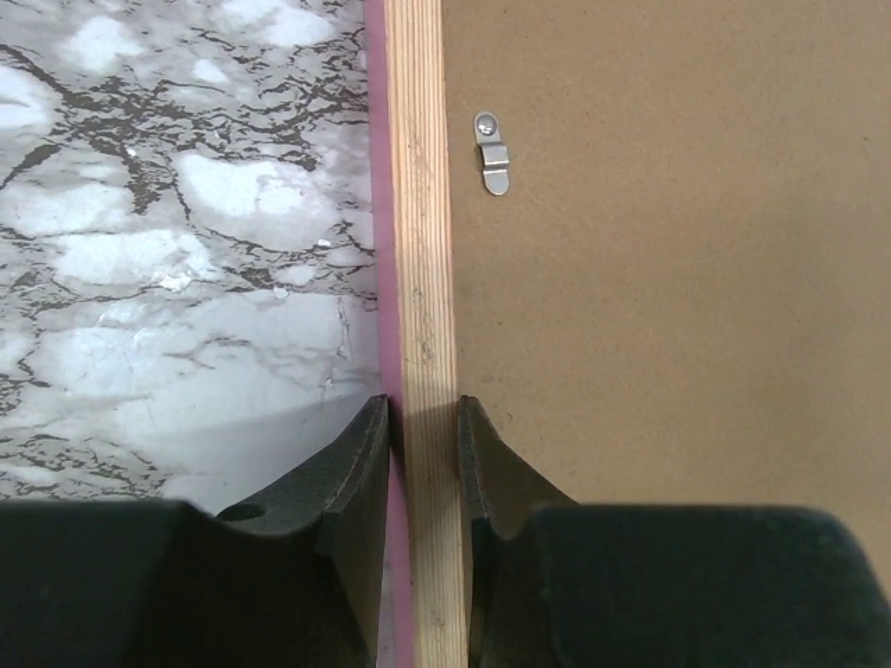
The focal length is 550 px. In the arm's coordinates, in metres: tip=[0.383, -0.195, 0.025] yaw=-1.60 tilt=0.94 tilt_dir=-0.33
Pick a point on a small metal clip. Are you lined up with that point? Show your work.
Small metal clip: pixel (487, 131)
Going straight down, the gripper lands at: (425, 409)
Offset right in the image: about 0.018 m
Offset up in the image: about 0.079 m
Image right, in the arm's axes = (cos(yaw), sin(yaw)) = (cos(-1.60), sin(-1.60)) = (-0.029, -1.000)
Image up, in the arm's axes = (-sin(yaw), cos(yaw)) = (1.000, -0.029)
Move = offset right * image right + offset up * image up = 0.018 * (-0.029, -1.000) + 0.079 * (1.000, -0.029) = (0.078, -0.020) m
Goal = tip + move = (0.383, -0.195) + (0.078, -0.020) = (0.461, -0.215) m
Distance to move = sqrt(0.078^2 + (-0.020)^2) = 0.081 m
Lined up (within 0.02 m)? 0.081 >= 0.02, so no
